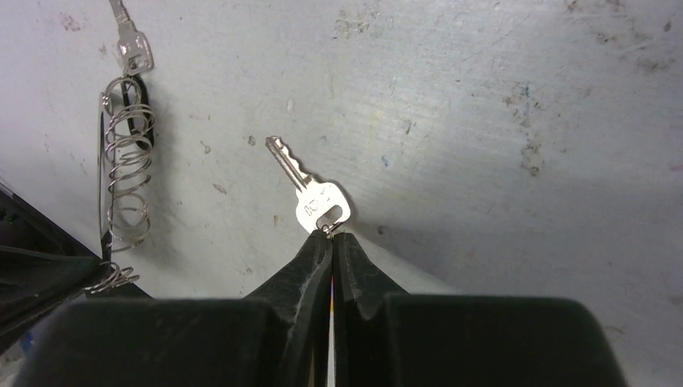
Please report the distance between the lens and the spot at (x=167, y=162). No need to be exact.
9in
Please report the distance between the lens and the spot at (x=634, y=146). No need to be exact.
4in
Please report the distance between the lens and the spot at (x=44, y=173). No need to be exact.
14in
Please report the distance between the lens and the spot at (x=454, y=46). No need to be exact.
4in
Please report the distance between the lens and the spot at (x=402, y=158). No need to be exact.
5in
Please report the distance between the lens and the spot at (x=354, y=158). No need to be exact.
6in
